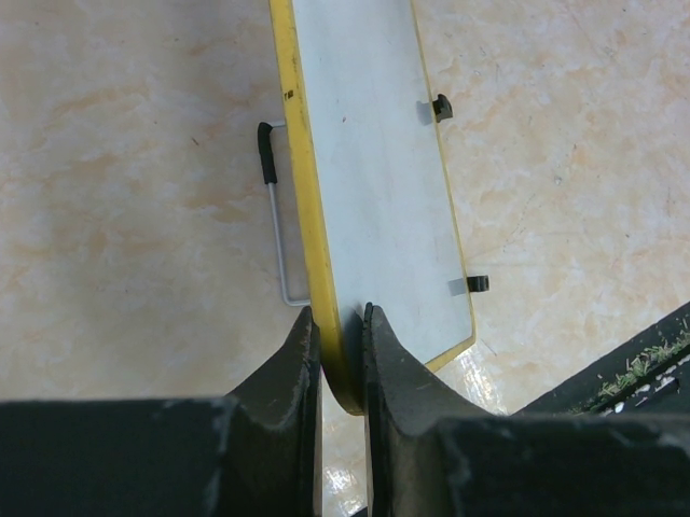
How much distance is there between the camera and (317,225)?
130 millimetres

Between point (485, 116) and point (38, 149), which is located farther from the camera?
point (485, 116)

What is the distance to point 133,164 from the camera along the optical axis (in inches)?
14.38

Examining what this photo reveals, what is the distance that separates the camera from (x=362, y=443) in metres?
0.367

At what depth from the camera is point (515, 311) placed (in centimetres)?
41.1

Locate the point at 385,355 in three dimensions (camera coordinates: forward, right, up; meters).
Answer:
(0.100, 0.009, -0.021)

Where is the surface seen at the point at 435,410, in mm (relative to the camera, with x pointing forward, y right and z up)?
(72, 14, -24)

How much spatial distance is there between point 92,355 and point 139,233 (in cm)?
9.6

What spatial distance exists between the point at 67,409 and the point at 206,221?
0.349 meters

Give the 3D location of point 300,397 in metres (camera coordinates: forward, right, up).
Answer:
(0.080, -0.008, -0.024)

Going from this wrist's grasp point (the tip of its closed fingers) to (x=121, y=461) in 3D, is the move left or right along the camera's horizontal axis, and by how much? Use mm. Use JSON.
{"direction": "left", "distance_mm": 16}

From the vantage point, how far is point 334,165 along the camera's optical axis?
0.151m

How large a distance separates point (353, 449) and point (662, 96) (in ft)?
1.555

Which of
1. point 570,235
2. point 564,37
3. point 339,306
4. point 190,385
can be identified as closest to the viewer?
point 339,306

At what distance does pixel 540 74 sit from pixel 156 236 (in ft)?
1.281

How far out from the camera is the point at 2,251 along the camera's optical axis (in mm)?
334

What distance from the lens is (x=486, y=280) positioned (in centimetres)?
40.3

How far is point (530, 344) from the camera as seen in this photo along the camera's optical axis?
1.343ft

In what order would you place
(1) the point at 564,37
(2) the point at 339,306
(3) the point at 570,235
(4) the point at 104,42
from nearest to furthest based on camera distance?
1. (2) the point at 339,306
2. (4) the point at 104,42
3. (3) the point at 570,235
4. (1) the point at 564,37

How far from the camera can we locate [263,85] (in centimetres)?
40.0

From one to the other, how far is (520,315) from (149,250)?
315 mm

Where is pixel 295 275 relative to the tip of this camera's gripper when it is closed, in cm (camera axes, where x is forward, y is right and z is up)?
(22.9, -4.0, 0.6)

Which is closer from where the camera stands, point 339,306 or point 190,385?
point 339,306

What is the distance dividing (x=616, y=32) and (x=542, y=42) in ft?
0.300

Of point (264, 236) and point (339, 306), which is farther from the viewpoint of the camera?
point (264, 236)

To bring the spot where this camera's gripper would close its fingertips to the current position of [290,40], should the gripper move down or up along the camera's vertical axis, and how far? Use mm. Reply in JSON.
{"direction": "up", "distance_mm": 85}

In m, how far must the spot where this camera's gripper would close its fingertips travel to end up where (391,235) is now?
0.067
